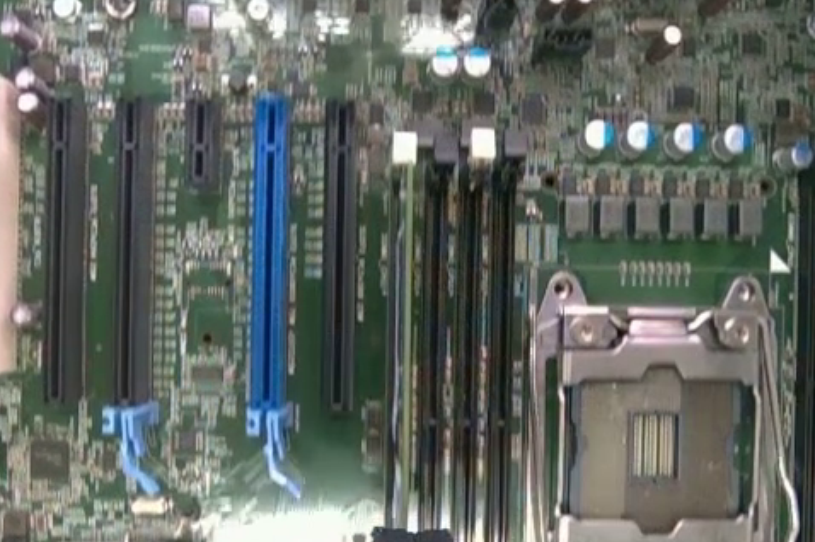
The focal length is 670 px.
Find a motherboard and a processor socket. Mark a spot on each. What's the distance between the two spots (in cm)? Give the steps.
Motherboard: at (300, 263), depth ≈ 20.3 cm
Processor socket: at (664, 438), depth ≈ 20.1 cm
Offset across the image ≈ 12.1 cm
Depth offset = 20.3 − 20.1 = 0.2 cm
Total distance = √(offset across the image² + depth offset²) = √(12.1² + 0.2²) = 12.1 cm
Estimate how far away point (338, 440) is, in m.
0.203
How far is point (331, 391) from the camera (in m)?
0.199
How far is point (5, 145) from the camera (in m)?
0.193
